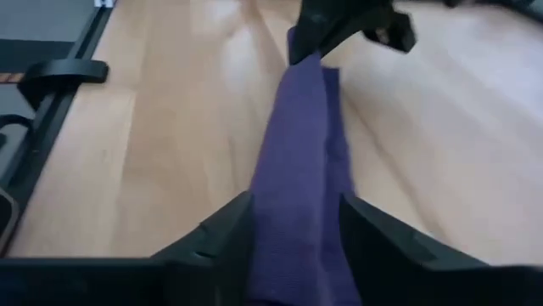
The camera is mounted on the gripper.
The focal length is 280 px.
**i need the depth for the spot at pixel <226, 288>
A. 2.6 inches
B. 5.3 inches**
A.

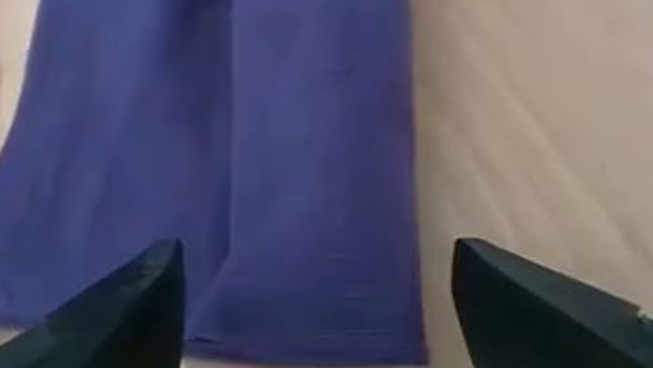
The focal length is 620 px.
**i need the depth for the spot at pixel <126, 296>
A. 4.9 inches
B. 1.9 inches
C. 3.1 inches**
C.

